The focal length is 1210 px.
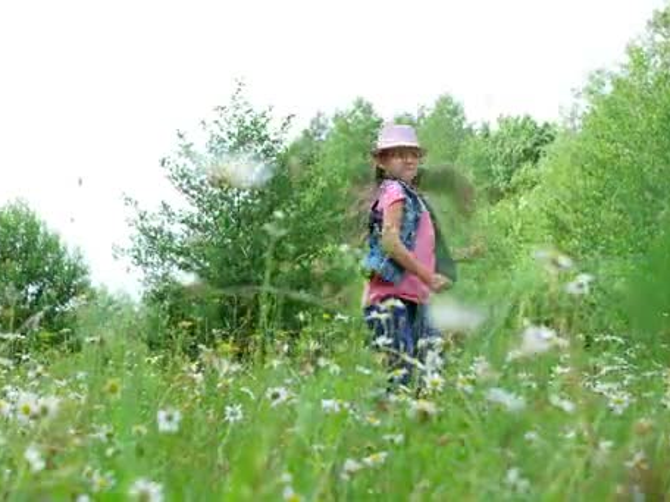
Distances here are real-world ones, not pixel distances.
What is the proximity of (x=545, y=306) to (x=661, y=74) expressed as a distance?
93.3 feet

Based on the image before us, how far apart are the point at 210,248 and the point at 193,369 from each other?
27.7 meters

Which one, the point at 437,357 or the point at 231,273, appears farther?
the point at 231,273

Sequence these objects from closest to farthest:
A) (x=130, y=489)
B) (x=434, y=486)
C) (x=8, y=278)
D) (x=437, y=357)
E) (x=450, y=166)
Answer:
(x=130, y=489) → (x=434, y=486) → (x=437, y=357) → (x=450, y=166) → (x=8, y=278)

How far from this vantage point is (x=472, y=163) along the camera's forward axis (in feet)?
141

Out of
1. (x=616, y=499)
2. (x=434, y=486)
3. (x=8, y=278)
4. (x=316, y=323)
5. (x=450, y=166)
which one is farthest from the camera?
(x=8, y=278)

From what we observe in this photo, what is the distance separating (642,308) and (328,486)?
3.22ft

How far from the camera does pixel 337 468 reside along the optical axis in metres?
3.04

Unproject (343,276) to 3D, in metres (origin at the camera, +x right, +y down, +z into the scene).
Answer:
(0.23, 0.72, 34.04)

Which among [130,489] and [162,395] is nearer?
[130,489]

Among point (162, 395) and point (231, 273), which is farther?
point (231, 273)

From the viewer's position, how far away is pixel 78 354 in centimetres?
563

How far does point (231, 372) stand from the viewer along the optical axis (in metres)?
4.98

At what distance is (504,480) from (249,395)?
87.0 inches

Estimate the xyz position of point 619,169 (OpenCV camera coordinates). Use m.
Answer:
(6.35, -1.82, 27.09)

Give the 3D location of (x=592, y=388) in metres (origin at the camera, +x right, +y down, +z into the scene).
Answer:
(1.04, 0.55, 4.87)

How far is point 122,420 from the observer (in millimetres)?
2977

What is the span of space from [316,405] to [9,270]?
125 feet

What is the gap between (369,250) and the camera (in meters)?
6.78

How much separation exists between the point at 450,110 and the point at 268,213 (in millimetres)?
19726

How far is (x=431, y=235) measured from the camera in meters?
6.85

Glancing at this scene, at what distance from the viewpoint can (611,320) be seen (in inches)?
197

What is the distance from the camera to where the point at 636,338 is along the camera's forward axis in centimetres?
346
